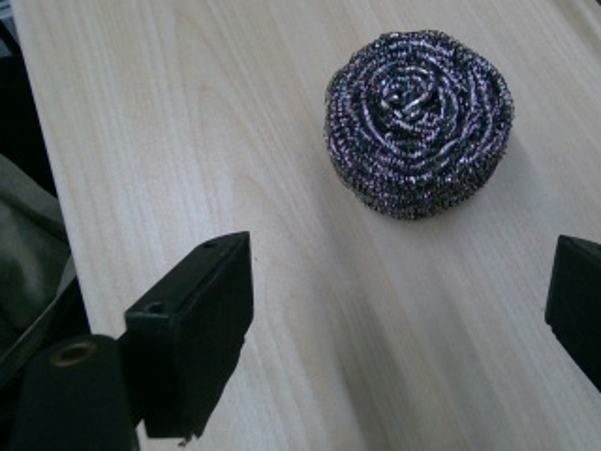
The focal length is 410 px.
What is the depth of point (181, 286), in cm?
7.2
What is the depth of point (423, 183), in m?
0.118
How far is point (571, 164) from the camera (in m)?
0.154
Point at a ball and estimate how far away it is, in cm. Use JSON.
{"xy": [419, 123], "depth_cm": 11.8}
